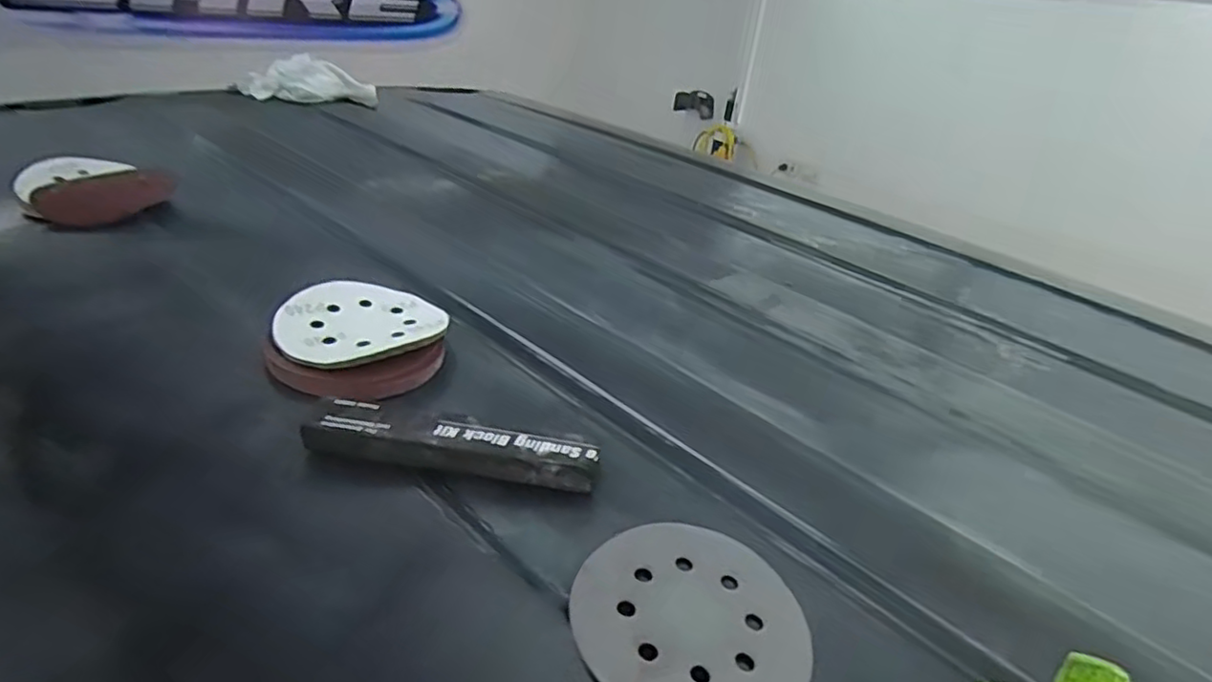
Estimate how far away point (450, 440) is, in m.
0.39
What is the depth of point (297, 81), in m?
1.09
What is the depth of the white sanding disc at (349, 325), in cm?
49.4
